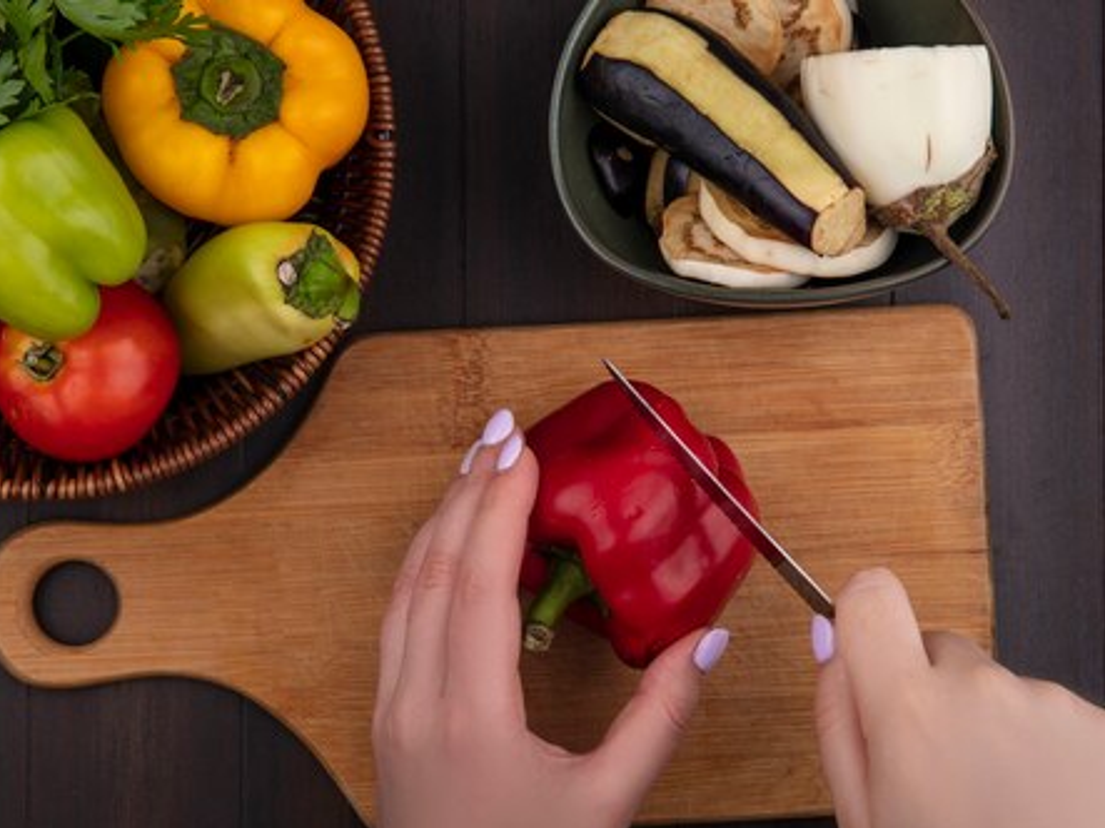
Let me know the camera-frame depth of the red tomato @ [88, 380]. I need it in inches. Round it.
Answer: Close to 29 inches.
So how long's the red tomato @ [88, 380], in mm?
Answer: My estimate is 65 millimetres.
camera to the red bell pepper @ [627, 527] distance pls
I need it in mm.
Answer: Maybe 790 millimetres.
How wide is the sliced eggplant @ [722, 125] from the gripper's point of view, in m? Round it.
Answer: Roughly 0.04 metres.
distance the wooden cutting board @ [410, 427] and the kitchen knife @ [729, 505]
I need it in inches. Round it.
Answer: My estimate is 5 inches.
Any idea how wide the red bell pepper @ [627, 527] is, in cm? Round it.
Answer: I'd say 8 centimetres.
